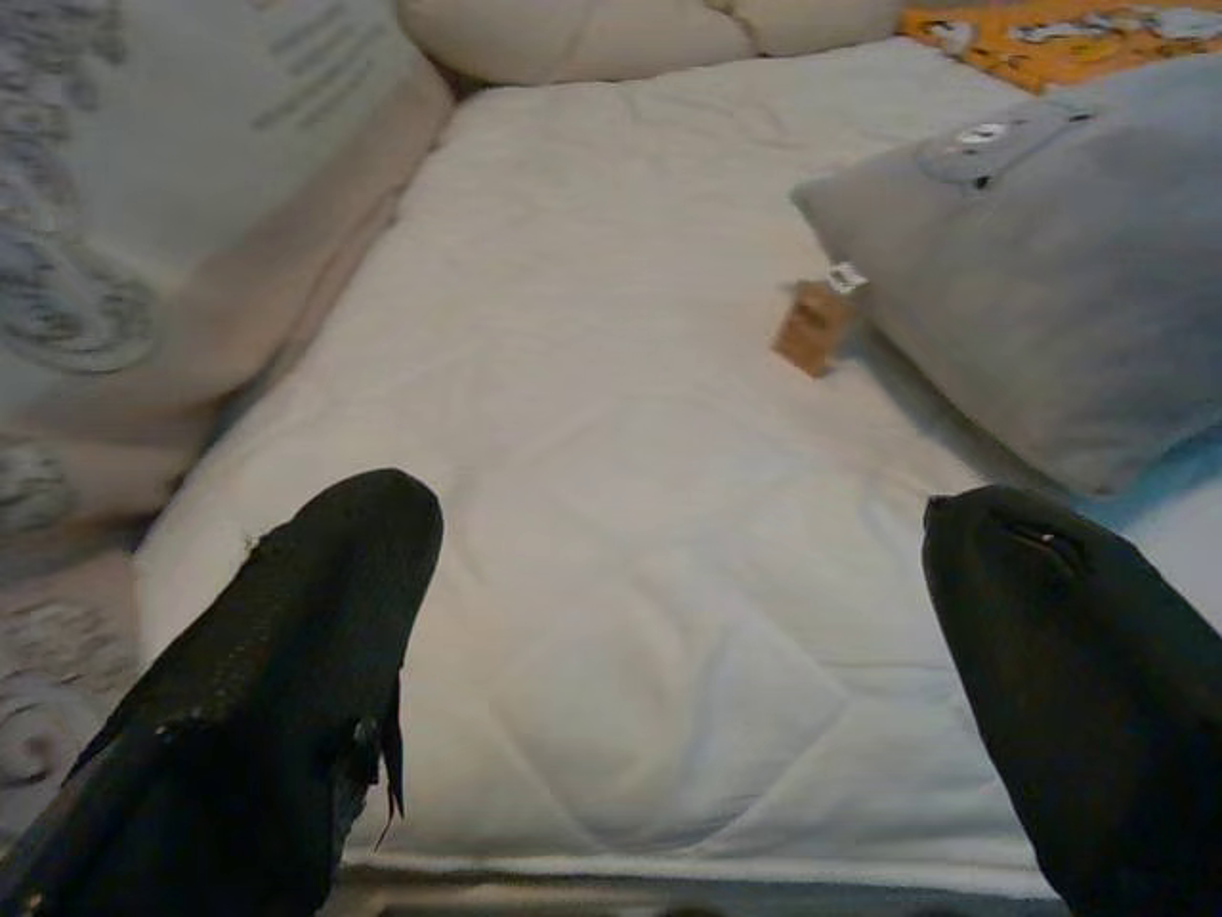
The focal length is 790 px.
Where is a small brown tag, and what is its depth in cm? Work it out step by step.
Pixel: (816, 325)
Endpoints: (795, 366), (830, 290)
Size in the image = sqrt((830 - 795)^2 + (366 - 290)^2) = 84 px
Physical size ≈ 5.3 cm
Depth = focal length * physical size / size in the image = 790 * 5.3 / 84 = 49.8 cm
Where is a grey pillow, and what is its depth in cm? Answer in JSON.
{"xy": [1037, 247], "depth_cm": 35.7}
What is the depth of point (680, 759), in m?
0.330
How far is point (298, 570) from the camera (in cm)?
7.3
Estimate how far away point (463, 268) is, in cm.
67.5
